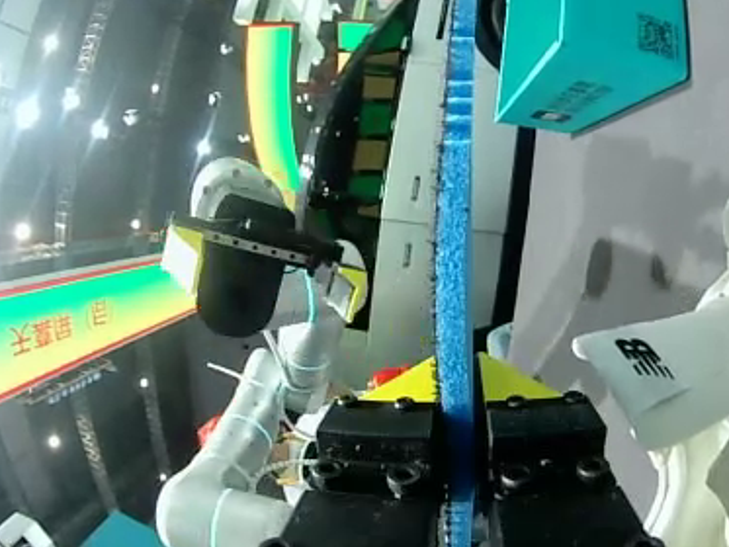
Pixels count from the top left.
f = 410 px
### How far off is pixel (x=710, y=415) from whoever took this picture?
105 millimetres

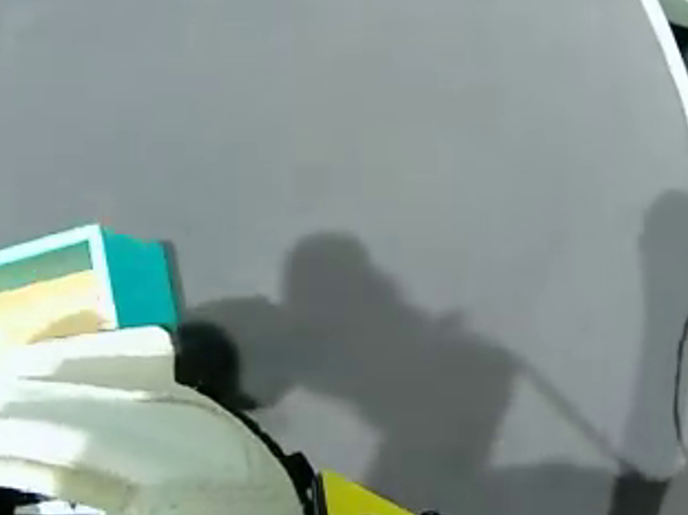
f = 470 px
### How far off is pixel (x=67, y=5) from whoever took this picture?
373 millimetres

